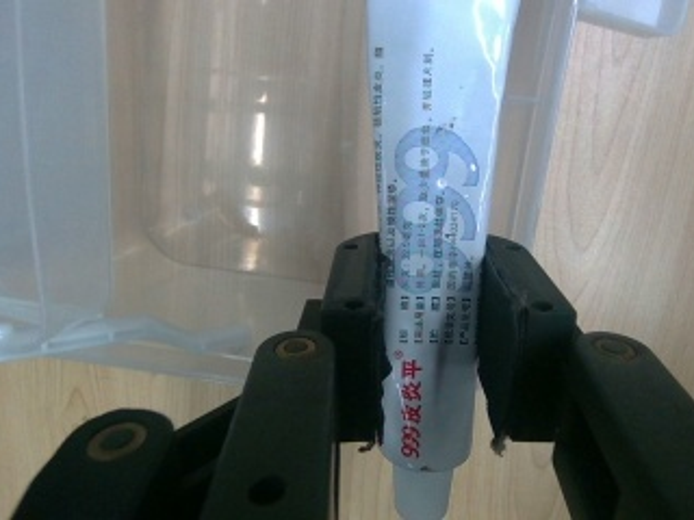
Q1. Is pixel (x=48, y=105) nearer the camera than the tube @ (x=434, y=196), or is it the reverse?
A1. tube @ (x=434, y=196)

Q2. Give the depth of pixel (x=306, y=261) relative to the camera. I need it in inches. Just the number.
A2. 10

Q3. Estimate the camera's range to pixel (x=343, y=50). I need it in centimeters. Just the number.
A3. 22

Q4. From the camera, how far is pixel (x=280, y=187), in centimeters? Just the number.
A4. 25

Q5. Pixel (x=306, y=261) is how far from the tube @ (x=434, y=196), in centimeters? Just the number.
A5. 17

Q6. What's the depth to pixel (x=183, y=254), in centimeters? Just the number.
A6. 27

